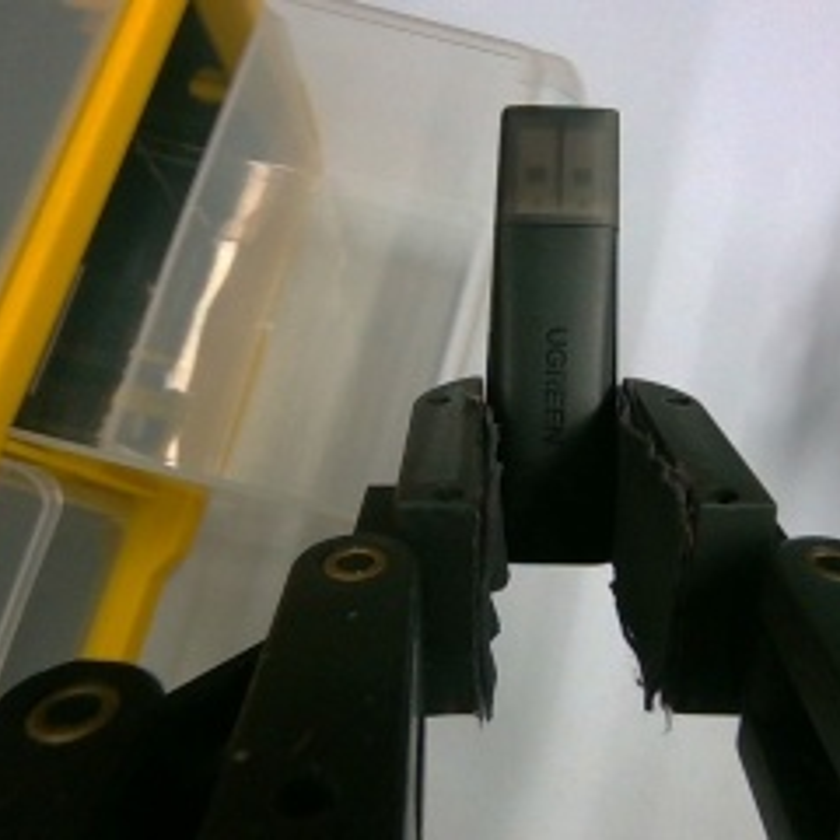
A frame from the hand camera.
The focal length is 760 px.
End to end, the dark USB stick at [554, 292] spans about five centimetres.
The dark USB stick at [554, 292] has a depth from the camera of nine centimetres.
